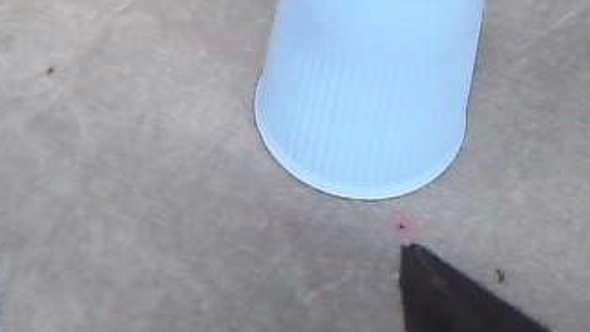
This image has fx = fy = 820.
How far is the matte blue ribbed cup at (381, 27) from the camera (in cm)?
26.6
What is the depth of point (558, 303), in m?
0.29
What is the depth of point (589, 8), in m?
0.36
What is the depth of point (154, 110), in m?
0.34
